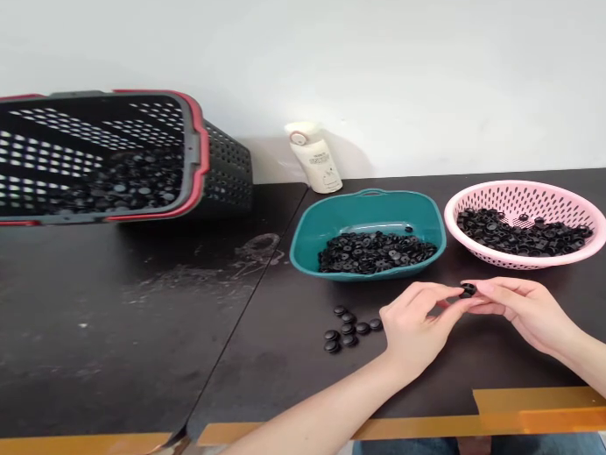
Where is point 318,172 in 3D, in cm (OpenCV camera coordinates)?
(3.3, -14.8, 60.6)

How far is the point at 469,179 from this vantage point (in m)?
0.561

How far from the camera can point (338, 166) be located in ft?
2.156

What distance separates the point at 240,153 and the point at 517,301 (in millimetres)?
588

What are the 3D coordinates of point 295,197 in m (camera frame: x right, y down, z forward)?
(-0.013, -0.088, 0.684)

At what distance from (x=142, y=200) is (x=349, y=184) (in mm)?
354

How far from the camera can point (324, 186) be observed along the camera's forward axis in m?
0.636

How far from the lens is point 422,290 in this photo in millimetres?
248

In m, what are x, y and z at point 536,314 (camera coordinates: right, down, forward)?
(0.204, 0.109, 0.195)

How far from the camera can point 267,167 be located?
27.51 inches

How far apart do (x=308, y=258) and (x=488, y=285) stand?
0.859ft

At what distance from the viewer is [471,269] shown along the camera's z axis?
0.413 m

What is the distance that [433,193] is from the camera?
611 mm

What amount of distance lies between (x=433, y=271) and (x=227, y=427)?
1.179 ft

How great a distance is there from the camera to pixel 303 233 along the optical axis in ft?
1.482

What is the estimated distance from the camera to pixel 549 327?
192 millimetres

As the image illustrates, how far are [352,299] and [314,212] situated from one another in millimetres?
193
